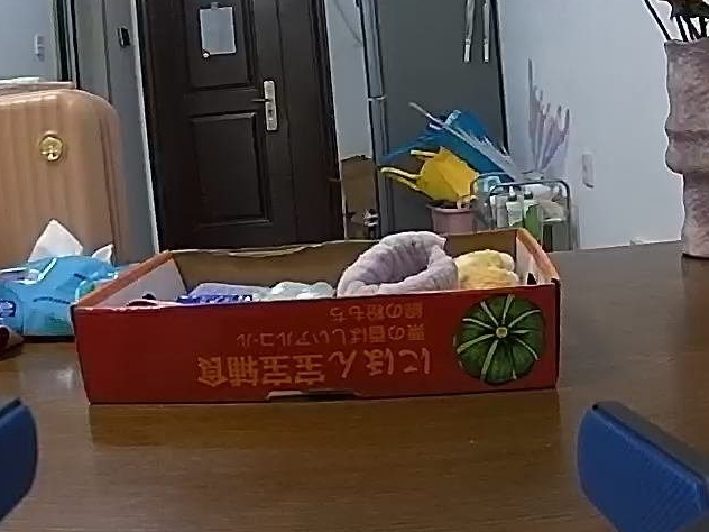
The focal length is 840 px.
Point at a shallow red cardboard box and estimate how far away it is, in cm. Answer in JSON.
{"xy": [435, 340], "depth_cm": 52.9}
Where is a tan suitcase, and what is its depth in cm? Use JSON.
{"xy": [25, 153], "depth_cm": 86.7}
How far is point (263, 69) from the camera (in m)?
5.195
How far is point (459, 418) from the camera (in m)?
0.497
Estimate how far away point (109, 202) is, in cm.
90.4
